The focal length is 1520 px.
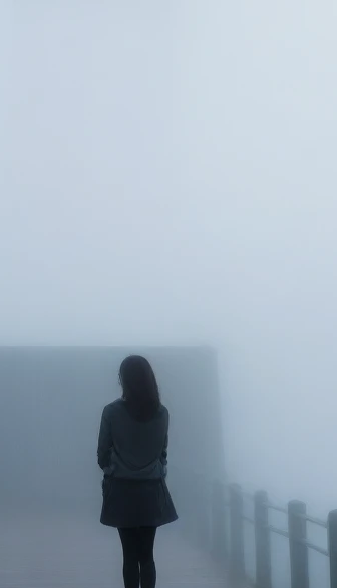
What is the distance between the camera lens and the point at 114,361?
2439 centimetres

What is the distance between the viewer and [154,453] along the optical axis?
30.4ft

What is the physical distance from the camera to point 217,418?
23.5 m

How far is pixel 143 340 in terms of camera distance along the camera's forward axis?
1097 inches

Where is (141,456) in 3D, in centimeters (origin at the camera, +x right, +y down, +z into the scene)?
(-16, 96, 922)

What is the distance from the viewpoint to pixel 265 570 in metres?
13.5

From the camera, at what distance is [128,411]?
921 centimetres

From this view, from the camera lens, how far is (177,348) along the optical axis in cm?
2386

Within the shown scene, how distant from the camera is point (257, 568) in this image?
1357cm

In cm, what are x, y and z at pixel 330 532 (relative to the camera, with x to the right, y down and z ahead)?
(106, 155, 1010)

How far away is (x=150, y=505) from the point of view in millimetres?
9233

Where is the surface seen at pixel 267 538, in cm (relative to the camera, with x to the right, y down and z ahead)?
(87, 214, 1360)
